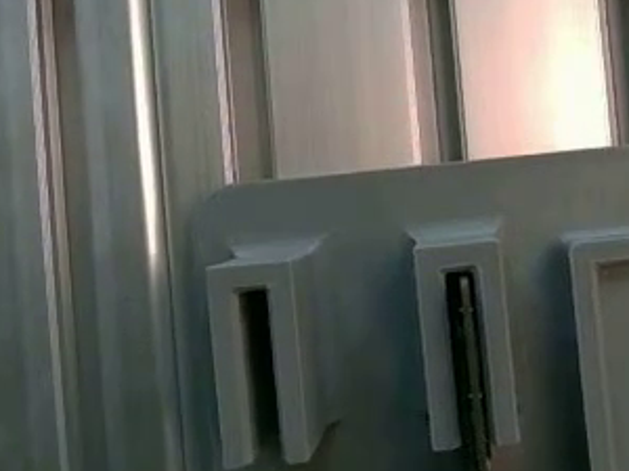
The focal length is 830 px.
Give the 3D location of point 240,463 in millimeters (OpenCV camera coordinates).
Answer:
(-12, 39, 149)

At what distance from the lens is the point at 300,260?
15.4 centimetres

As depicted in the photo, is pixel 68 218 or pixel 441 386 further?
pixel 68 218

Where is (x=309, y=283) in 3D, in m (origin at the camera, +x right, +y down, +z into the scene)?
(-0.001, 0.009, 0.159)

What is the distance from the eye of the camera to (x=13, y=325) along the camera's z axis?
0.182 metres

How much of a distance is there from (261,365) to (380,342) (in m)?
0.026

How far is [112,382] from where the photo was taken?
0.181 meters

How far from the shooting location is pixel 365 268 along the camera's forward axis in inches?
6.55

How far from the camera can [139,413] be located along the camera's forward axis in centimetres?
18.0

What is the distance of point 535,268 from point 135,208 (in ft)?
0.271

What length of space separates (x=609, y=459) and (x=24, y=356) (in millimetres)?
119

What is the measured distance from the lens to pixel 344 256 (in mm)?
167

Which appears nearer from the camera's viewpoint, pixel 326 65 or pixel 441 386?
pixel 441 386

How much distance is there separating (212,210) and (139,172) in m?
0.018

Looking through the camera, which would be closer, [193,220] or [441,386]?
[441,386]

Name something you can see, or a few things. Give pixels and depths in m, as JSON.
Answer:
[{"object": "grey holder block", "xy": [462, 333], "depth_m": 0.145}]

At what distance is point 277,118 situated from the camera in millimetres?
172

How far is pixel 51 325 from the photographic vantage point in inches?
7.13
